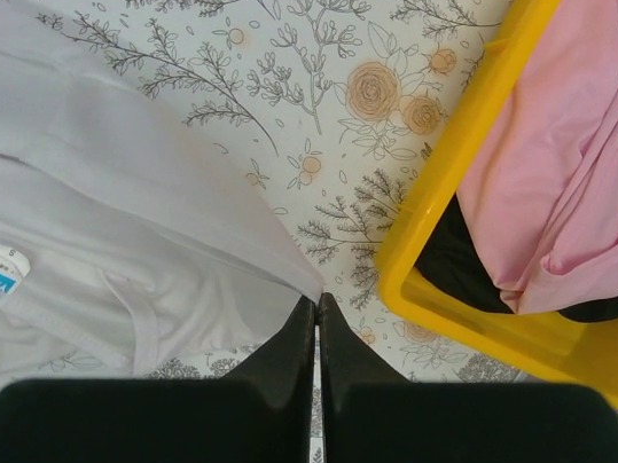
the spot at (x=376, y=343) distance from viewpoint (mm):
356
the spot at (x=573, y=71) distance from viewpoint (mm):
289
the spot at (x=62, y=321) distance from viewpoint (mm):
284
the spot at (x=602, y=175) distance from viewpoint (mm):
294
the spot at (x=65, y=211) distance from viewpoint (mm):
274
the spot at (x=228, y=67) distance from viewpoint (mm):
288
